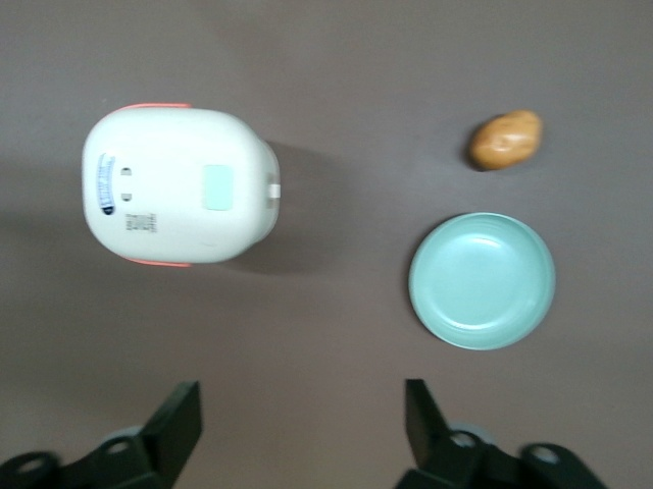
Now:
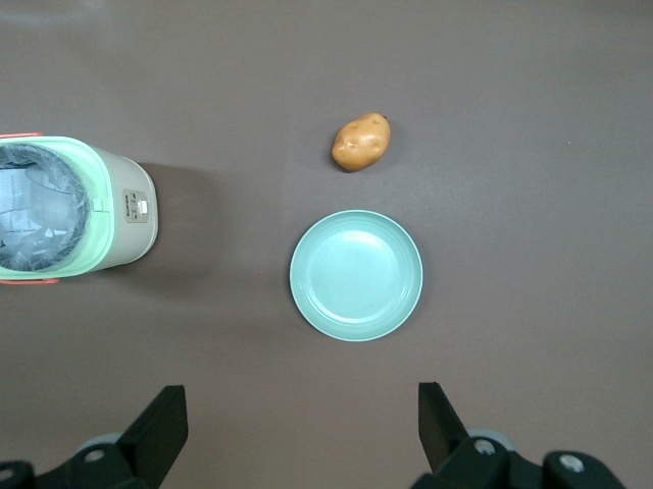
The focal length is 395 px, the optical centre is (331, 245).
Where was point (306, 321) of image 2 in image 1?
[418, 322]
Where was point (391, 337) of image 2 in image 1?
[504, 347]
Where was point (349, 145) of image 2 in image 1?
[497, 144]
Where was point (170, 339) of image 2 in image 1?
[275, 326]
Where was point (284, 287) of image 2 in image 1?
[400, 284]
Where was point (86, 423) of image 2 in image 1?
hidden
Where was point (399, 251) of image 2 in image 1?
[528, 259]
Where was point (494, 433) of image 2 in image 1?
[599, 456]
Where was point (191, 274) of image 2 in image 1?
[304, 262]
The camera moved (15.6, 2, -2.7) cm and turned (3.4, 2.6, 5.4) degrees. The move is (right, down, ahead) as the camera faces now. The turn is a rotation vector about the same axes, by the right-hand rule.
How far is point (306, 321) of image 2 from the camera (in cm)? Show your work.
Match in image 1: (418, 322)
Lens distortion: small
Corrected for the turn = (418, 322) rotated by (-3.4, -2.6, -5.4) degrees = (408, 338)
Disparity in x = 408 - 306 = 102 px
Pixels from centre = 408 - 331 = 77 px
Depth = (focal length × move right - pixels from centre × move ahead) / disparity = (395 × 15.6 - 77 × (-2.7)) / 102 = (6162 - (-207.9)) / 102 = 6369.9 / 102 = 62.4 cm
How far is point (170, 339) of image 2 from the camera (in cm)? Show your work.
Match in image 1: (275, 326)
Lens distortion: small
Corrected for the turn = (275, 326) rotated by (-3.4, -2.6, -5.4) degrees = (265, 357)
Disparity in x = 265 - 170 = 95 px
Pixels from centre = 265 - 331 = -66 px
Depth = (focal length × move right - pixels from centre × move ahead) / disparity = (395 × 15.6 - (-66) × (-2.7)) / 95 = (6162 - 178.2) / 95 = 5983.8 / 95 = 63.0 cm
